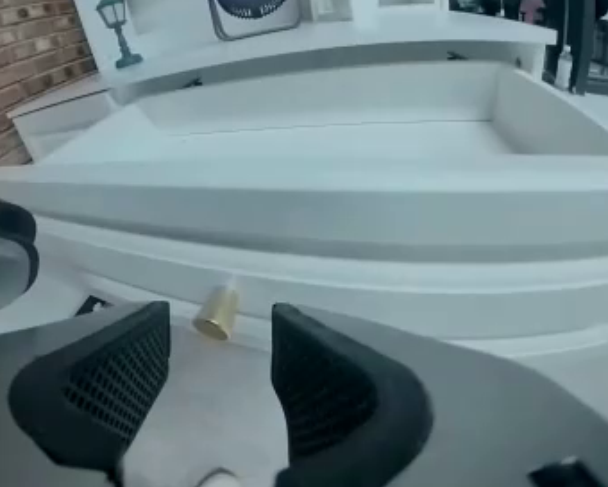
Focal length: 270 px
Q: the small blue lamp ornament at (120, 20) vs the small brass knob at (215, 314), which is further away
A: the small blue lamp ornament
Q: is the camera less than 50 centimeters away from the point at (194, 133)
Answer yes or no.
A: yes
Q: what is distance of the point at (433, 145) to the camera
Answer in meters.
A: about 0.300 meters
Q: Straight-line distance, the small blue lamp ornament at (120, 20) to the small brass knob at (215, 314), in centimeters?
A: about 69.4 centimeters
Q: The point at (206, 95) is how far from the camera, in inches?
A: about 12.7 inches
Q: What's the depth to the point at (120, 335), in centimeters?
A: about 7.3 centimeters
